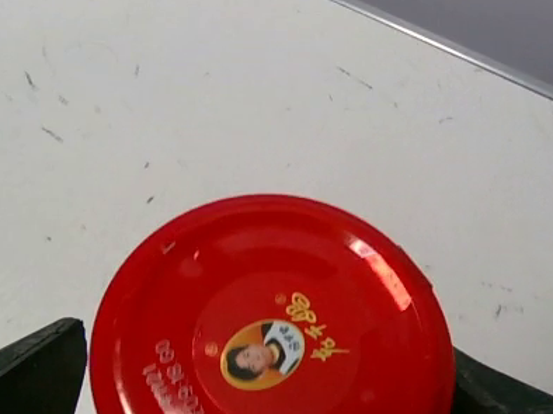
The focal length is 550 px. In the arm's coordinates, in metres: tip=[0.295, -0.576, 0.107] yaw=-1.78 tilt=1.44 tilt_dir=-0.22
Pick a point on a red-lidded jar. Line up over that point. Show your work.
Red-lidded jar: at (272, 371)
Where the gripper would land: (234, 332)
Offset right in the picture: about 0.005 m
Offset up in the picture: about -0.030 m
Picture right, in the arm's axes = (cos(yaw), sin(yaw)) = (cos(-1.78), sin(-1.78)) = (-0.208, -0.978)
Picture up, in the arm's axes = (-sin(yaw), cos(yaw)) = (0.978, -0.208)
Move = offset right * picture right + offset up * picture up = 0.005 * (-0.208, -0.978) + (-0.030) * (0.978, -0.208) = (-0.030, 0.001) m
New position = tip + move = (0.295, -0.576) + (-0.030, 0.001) = (0.265, -0.575) m
Length of the move = sqrt((-0.030)^2 + 0.001^2) = 0.030 m
Lined up already (within 0.02 m)? 0.030 >= 0.02, so no
